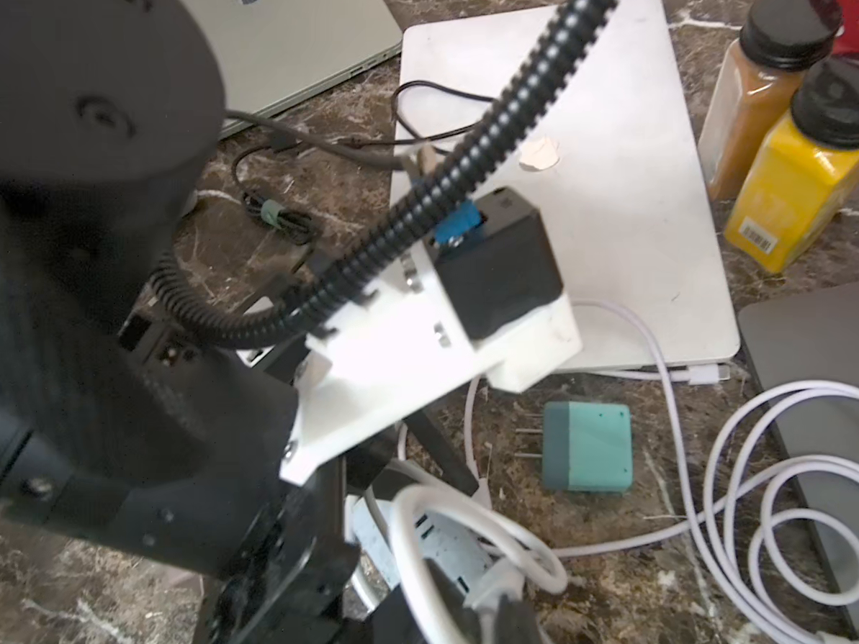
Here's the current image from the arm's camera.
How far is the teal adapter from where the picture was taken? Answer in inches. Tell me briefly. The teal adapter has a depth from the camera of 10.0 inches.
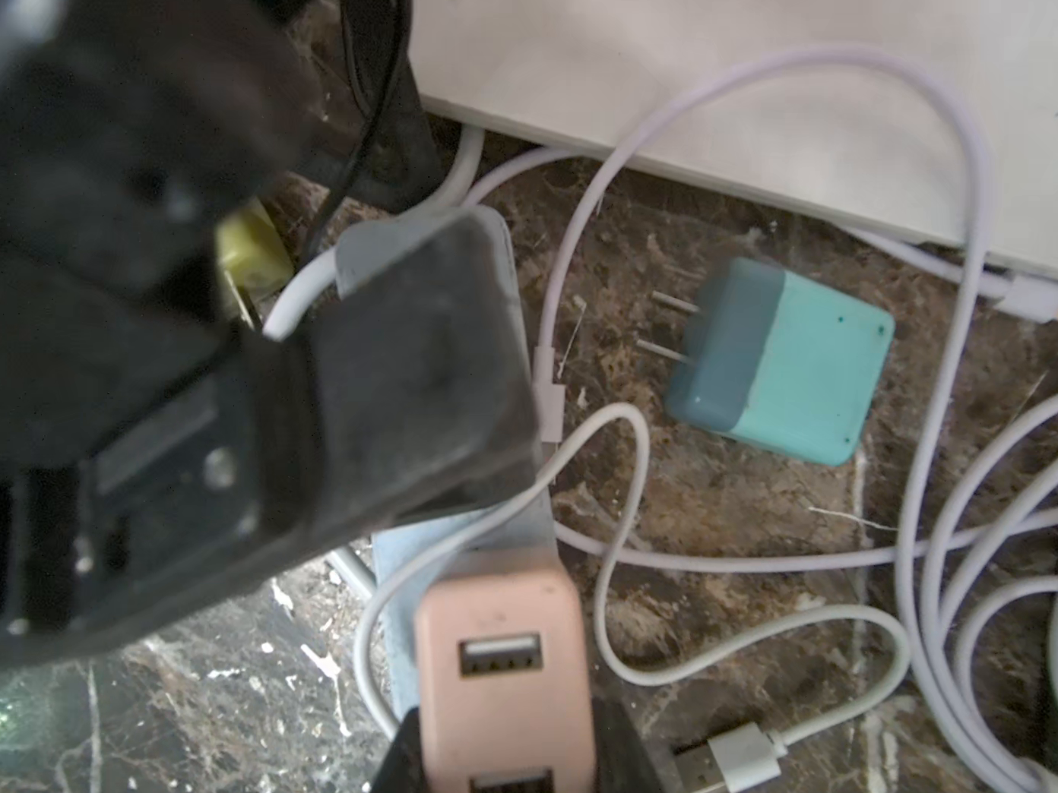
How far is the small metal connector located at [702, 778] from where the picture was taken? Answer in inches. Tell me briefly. The small metal connector located at [702, 778] has a depth from the camera of 6.4 inches.
